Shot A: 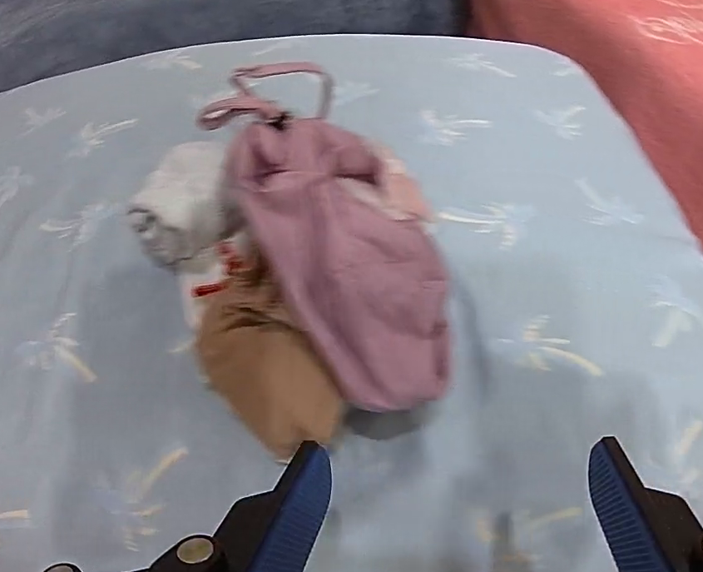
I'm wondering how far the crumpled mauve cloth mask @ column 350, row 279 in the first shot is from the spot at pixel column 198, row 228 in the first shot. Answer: 9.6 centimetres
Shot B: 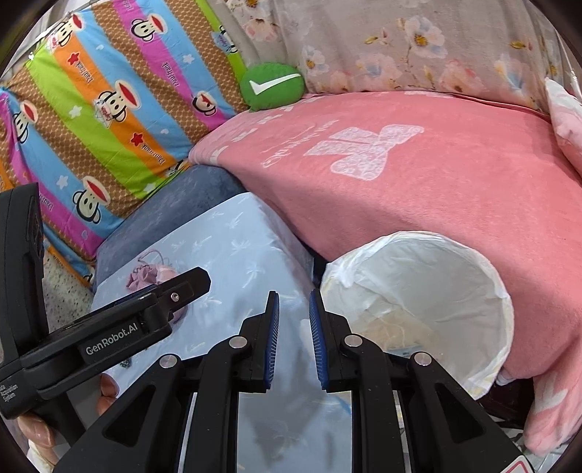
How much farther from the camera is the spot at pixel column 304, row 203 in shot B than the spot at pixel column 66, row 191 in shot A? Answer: 20.3 centimetres
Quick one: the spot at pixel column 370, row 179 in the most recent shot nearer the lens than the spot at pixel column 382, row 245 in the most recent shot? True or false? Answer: false
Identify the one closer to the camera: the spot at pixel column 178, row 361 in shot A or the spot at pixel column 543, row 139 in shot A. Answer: the spot at pixel column 178, row 361 in shot A
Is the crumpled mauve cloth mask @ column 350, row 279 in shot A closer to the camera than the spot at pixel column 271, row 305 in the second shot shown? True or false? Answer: false
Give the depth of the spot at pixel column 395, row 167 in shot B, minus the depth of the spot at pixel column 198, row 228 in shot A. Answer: 14.4 centimetres
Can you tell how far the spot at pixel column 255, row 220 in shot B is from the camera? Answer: 47.9 centimetres
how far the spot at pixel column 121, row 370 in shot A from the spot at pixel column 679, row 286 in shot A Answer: 31.6 centimetres
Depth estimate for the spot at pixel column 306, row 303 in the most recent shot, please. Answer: 30.5 centimetres
